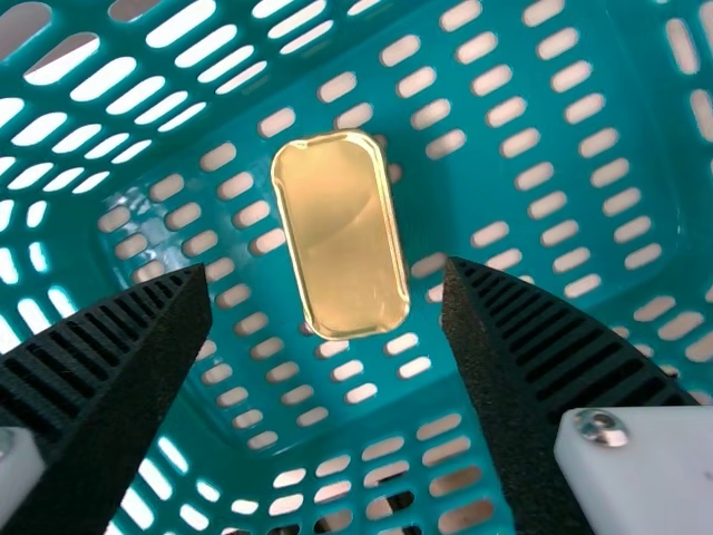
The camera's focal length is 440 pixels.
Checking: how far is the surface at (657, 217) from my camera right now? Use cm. about 23.7 cm
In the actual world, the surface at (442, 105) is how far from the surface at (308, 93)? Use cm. about 7.1 cm
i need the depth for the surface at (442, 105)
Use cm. about 22.7 cm
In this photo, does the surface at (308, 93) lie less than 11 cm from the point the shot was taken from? no
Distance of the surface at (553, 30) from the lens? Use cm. about 21.5 cm
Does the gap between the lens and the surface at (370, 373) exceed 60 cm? no
